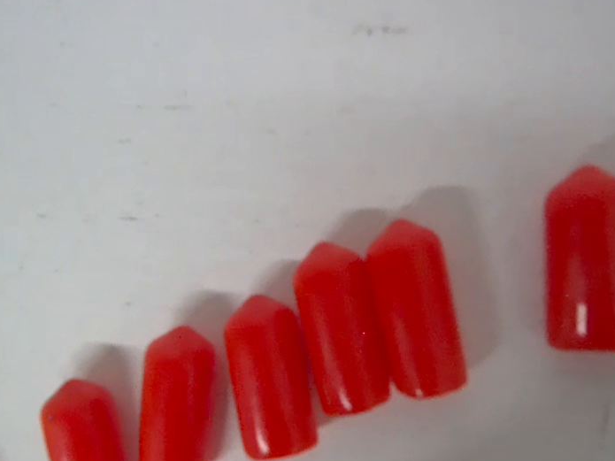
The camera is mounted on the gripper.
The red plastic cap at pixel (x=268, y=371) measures 1.2 centimetres across.
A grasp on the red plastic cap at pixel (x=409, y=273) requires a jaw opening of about 1.1 centimetres.
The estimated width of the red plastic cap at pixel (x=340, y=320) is 1.1 centimetres.
